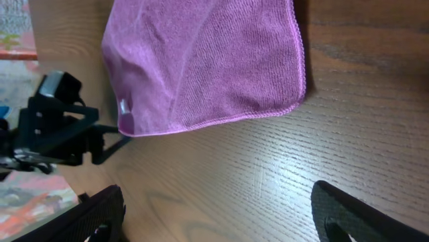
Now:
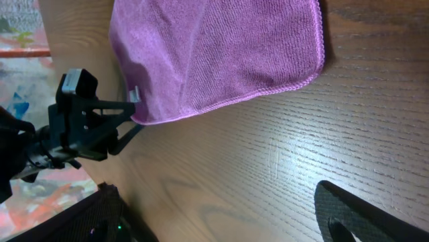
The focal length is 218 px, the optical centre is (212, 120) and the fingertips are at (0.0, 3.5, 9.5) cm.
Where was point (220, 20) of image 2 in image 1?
[212, 45]
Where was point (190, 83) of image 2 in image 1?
[180, 101]
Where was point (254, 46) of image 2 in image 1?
[243, 72]
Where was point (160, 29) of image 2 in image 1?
[153, 47]
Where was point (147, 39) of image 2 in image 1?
[139, 55]
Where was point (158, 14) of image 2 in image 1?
[152, 32]
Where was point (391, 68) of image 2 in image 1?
[364, 102]
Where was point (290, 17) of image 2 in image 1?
[276, 49]
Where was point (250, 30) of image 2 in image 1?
[239, 57]
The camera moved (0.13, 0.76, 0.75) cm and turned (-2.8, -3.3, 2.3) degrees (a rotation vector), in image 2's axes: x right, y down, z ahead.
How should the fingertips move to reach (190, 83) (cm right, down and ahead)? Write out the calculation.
In image 1: (180, 101)
Lens distortion: small
Without the rotation = (180, 101) rotated by (2.8, 3.3, -2.3) degrees = (192, 91)
Parallax in y = 91 - 83 = 8 px, too small to triangulate
Estimated depth ≈ 23.8 cm
Right of the camera = (x - centre x) × depth / focal length = (190 - 212) × 23.8 / 218 = -2.4 cm
Down from the camera = (y - centre y) × depth / focal length = (83 - 120) × 23.8 / 218 = -4.0 cm
Offset = (right, down, depth) - fingertips = (-2.4, -4.0, 23.8) - (0.0, 3.5, 9.5) = (-2.4, -7.5, 14.3) cm
Would the fingertips close on that exact spot? no
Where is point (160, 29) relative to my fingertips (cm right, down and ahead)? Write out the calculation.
In image 1: (153, 47)
Lens distortion: small
Without the rotation = (153, 47) rotated by (2.8, 3.3, -2.3) degrees = (162, 38)
Parallax in y = 38 - 29 = 9 px, too small to triangulate
Estimated depth ≈ 24.6 cm
Right of the camera = (x - centre x) × depth / focal length = (160 - 212) × 24.6 / 218 = -5.9 cm
Down from the camera = (y - centre y) × depth / focal length = (29 - 120) × 24.6 / 218 = -10.3 cm
Offset = (right, down, depth) - fingertips = (-5.9, -10.3, 24.6) - (0.0, 3.5, 9.5) = (-5.9, -13.8, 15.1) cm
Would the fingertips close on that exact spot? no
